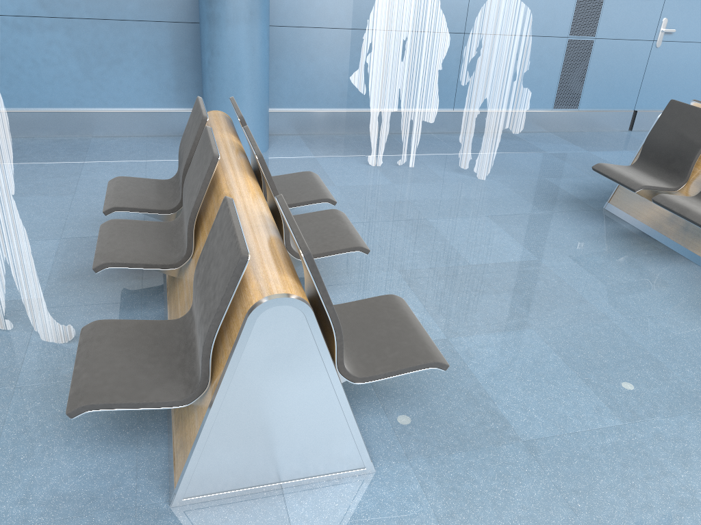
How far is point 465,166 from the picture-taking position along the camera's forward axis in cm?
536

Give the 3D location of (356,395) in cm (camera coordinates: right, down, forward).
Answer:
(3, 58, 263)

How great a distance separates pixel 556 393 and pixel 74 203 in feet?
11.2

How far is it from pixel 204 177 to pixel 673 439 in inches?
89.4

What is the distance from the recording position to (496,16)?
15.7 ft

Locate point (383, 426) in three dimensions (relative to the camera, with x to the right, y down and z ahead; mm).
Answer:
(135, 668, 2472)

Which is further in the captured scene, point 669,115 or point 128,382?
point 669,115

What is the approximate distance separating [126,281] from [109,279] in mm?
94

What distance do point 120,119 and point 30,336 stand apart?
3.36 metres

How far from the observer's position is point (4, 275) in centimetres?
270

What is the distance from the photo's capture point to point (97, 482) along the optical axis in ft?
6.96

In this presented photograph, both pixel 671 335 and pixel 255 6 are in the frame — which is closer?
pixel 671 335

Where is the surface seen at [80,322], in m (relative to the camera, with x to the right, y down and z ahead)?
(-1.32, 0.30, 2.98)

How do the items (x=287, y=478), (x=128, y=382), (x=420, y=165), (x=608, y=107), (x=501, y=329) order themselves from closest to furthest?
(x=128, y=382), (x=287, y=478), (x=501, y=329), (x=420, y=165), (x=608, y=107)

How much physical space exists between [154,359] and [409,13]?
3.83 meters

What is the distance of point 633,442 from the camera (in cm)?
249

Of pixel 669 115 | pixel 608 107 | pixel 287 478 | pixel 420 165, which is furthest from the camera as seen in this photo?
pixel 608 107

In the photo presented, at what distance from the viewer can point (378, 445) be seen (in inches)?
93.5

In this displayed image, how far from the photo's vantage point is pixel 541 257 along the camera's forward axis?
4.00 m

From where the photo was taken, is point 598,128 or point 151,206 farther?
point 598,128

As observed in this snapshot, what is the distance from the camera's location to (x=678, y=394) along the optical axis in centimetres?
279

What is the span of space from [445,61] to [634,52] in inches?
91.7

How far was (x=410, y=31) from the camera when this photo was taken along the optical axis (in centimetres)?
498
